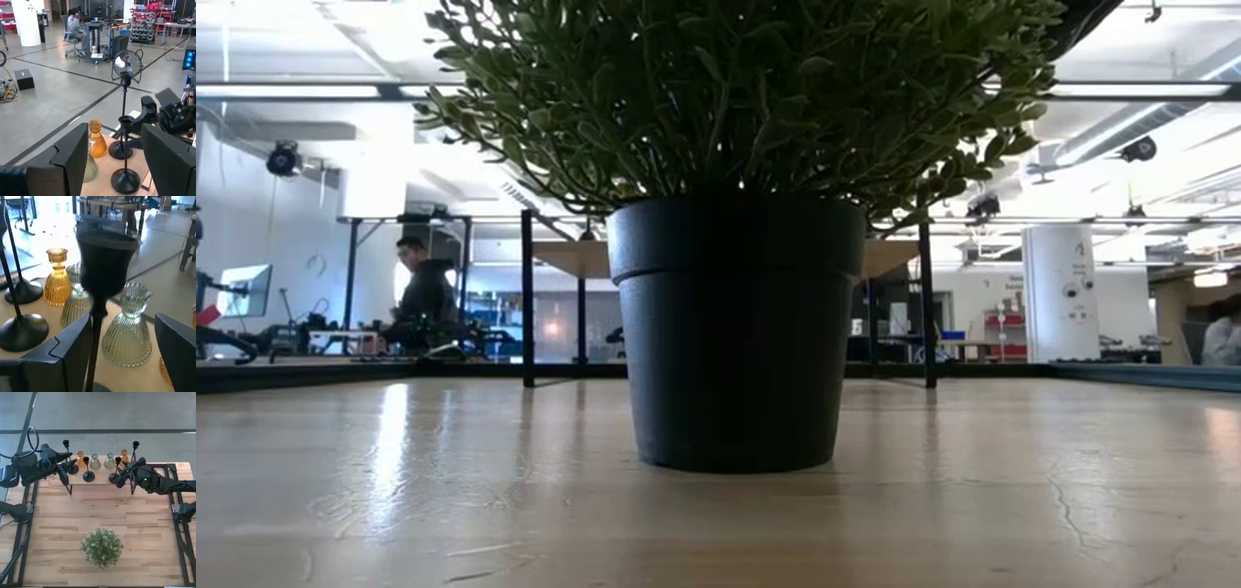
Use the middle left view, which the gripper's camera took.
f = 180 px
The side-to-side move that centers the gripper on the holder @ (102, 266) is 0.6 in to the left.
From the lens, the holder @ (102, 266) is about 3.4 in away.
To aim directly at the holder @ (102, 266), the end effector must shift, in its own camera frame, up.
